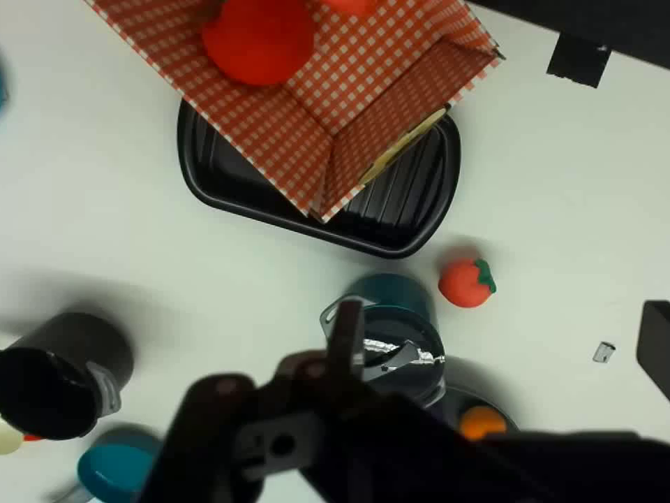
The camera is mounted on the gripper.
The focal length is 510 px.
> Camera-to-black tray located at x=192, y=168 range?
approximately 48.0 centimetres
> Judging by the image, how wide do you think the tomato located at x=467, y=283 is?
approximately 5.4 centimetres
